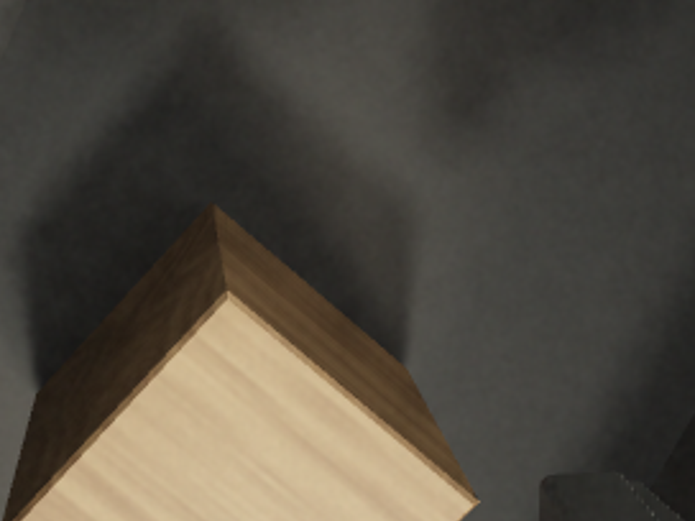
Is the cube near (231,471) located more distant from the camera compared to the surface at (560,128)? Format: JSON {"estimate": false}
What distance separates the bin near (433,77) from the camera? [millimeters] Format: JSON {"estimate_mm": 172}
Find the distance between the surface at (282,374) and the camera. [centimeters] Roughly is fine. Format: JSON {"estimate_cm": 14}
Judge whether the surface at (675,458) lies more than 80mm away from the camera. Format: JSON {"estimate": true}
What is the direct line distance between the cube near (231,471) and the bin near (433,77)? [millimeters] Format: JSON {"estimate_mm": 70}
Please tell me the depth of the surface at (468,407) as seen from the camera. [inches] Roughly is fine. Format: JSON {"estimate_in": 7}
